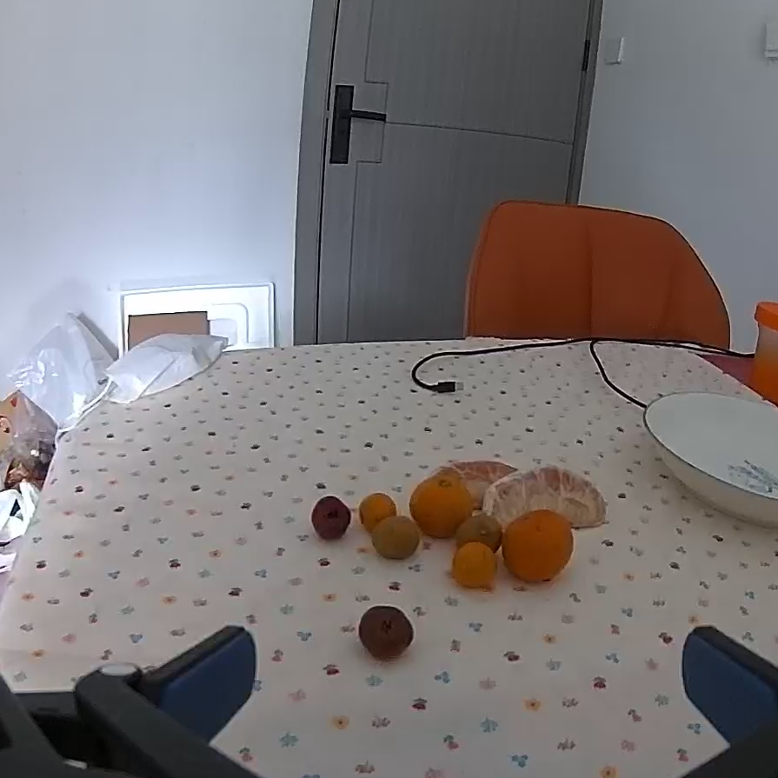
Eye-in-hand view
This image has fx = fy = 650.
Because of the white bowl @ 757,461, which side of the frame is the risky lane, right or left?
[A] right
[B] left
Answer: [A] right
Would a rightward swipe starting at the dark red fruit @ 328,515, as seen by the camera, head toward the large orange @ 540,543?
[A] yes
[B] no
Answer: [A] yes
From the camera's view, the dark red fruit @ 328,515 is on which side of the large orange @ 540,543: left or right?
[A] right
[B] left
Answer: [B] left
